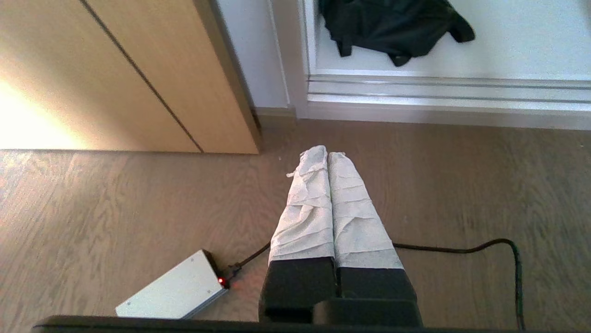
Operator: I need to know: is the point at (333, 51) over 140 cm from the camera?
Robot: no
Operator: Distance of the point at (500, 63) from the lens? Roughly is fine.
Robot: ~79 cm
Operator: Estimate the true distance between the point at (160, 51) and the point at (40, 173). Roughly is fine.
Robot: ~66 cm
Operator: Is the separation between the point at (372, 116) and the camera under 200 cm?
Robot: yes
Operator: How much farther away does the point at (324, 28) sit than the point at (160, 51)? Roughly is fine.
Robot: ~34 cm
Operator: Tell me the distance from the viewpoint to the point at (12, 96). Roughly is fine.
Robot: ~62 cm
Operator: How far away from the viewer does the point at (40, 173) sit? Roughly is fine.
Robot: ~85 cm
